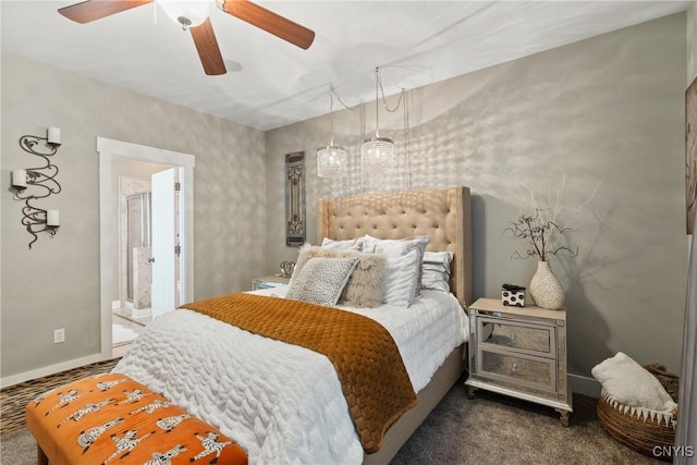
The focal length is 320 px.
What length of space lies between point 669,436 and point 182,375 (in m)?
2.54

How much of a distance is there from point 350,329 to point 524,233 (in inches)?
72.4

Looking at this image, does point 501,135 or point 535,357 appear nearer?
point 535,357

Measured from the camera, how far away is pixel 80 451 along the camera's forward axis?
117cm

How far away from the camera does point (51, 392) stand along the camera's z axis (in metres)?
1.57

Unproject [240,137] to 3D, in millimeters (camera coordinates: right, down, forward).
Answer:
(-1442, -1261, 4285)

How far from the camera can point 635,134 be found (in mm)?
2256

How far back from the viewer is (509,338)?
222cm

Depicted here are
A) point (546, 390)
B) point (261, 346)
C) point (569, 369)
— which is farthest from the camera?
point (569, 369)

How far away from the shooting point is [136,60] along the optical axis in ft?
8.91

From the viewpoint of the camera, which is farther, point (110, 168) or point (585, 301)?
point (110, 168)

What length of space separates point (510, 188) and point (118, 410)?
116 inches

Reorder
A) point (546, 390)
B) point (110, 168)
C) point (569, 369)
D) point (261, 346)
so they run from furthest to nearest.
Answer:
point (110, 168) > point (569, 369) > point (546, 390) > point (261, 346)

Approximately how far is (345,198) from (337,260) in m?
1.32

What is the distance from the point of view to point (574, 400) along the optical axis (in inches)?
92.2

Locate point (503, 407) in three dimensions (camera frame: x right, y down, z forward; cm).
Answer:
(108, 122, 224)

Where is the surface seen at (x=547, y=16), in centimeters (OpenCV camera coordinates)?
(136, -147, 220)

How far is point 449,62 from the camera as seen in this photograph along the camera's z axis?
2.75m

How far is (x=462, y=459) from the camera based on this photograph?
175 centimetres

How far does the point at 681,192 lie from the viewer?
2.11 metres

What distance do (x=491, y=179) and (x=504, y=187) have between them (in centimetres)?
13

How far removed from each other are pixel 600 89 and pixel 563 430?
7.76 ft

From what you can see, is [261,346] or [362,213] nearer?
[261,346]
